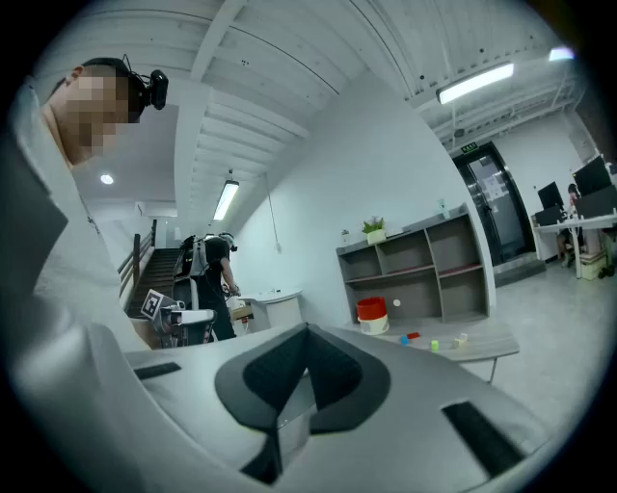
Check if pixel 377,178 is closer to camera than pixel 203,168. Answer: yes
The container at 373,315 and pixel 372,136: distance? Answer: about 1.29m
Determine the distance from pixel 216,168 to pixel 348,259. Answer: about 2.13m
